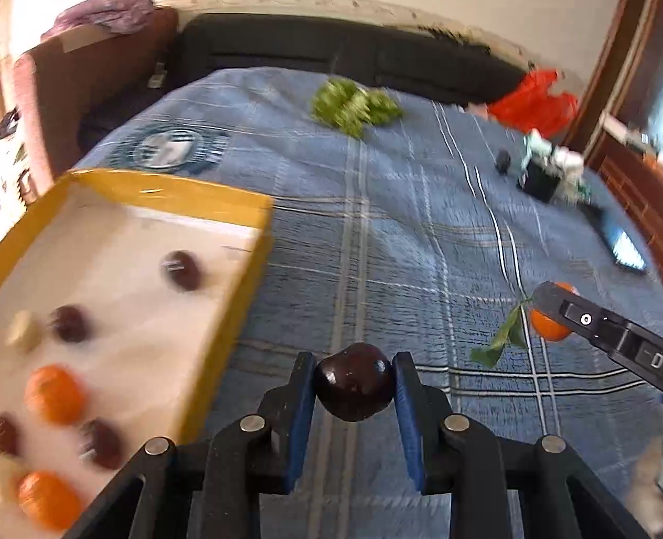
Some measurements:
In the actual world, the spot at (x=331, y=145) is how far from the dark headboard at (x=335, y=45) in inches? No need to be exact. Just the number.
46
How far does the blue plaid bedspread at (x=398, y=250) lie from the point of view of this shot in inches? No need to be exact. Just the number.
11
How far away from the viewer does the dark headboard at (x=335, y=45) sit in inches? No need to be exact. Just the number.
46
